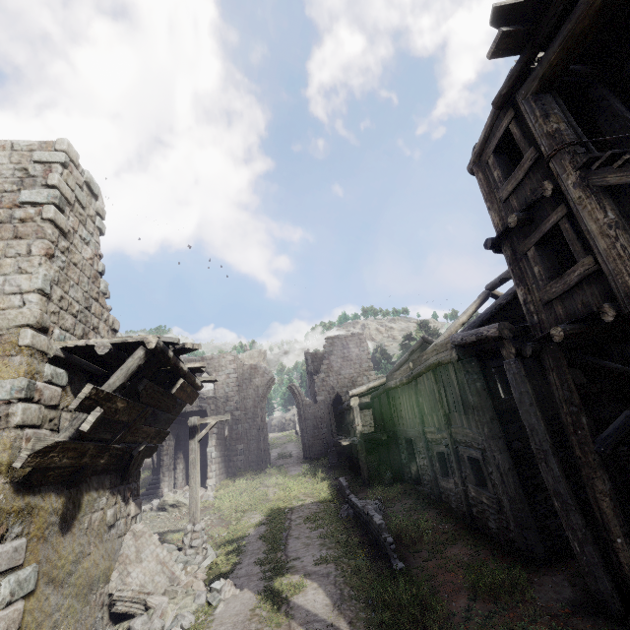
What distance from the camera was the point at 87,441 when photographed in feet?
20.6

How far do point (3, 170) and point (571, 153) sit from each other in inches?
466

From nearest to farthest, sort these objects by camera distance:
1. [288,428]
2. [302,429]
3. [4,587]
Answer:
[4,587]
[302,429]
[288,428]

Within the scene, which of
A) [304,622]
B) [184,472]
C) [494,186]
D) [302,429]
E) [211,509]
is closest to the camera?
[304,622]

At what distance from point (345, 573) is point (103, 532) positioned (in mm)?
6050

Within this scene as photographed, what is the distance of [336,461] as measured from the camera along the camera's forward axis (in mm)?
23172

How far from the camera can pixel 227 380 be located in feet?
95.9

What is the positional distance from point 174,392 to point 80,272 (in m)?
3.80

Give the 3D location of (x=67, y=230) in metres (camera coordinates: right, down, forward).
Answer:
(-5.63, -1.91, 7.16)

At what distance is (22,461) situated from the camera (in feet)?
16.0

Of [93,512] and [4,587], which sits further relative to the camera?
[93,512]

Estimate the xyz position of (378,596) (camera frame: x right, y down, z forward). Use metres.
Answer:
(1.37, 6.04, 6.77)

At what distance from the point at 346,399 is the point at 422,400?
991 centimetres

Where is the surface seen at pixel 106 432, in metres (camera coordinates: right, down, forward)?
(-4.49, 2.54, 6.80)

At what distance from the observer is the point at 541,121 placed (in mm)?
6434

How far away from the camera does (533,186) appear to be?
23.4 feet

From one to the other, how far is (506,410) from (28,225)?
12751 millimetres

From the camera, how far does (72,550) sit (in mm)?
6352

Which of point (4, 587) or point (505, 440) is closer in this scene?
point (4, 587)

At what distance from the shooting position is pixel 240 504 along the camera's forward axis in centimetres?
1686

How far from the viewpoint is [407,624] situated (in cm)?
617

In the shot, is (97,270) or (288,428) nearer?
(97,270)

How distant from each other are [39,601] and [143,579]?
3508 mm
